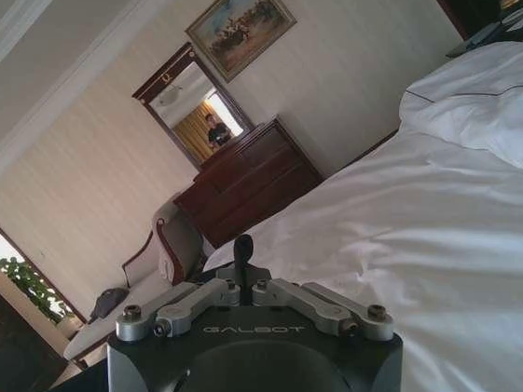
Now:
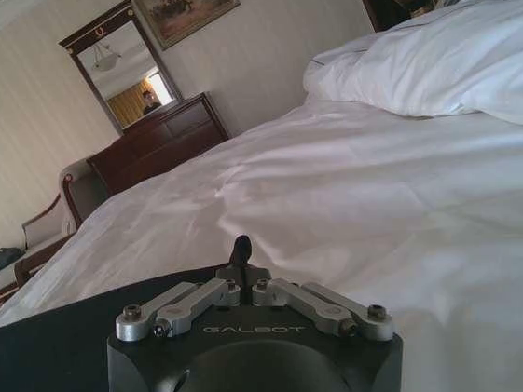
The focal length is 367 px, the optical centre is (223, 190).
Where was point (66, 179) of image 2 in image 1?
[159, 223]
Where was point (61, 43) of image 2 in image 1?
[133, 95]
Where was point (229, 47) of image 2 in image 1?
[292, 66]
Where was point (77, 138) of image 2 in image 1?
[160, 179]
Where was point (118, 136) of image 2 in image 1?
[197, 172]
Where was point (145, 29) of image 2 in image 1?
[208, 65]
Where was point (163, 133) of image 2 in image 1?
[241, 164]
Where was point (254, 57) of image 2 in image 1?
[318, 71]
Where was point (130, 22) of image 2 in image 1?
[193, 63]
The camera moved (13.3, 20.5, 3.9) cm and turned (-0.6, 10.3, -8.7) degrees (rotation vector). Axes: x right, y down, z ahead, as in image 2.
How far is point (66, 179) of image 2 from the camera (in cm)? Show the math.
In image 1: (159, 223)
Lens distortion: small
Corrected for the turn = (159, 223) rotated by (0.6, -10.3, 8.7) degrees = (84, 205)
Disparity in y = 205 - 179 = 26 px
Pixels from centre = 205 - 190 = 15 px
Depth = (focal length * move down - pixels from centre * move ahead) / disparity = (367 * 20.5 - 15 * 3.9) / 26 = (7523.5 - 58.5) / 26 = 7465 / 26 = 287.1 cm
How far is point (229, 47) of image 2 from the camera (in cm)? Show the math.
In image 1: (292, 66)
Lens distortion: small
Corrected for the turn = (292, 66) rotated by (0.6, -10.3, 8.7) degrees = (243, 71)
Disparity in y = 71 - 47 = 24 px
Pixels from centre = 71 - 190 = -119 px
Depth = (focal length * move down - pixels from centre * move ahead) / disparity = (367 * 20.5 - (-119) * 3.9) / 24 = (7523.5 - (-464.1)) / 24 = 7987.6 / 24 = 332.8 cm
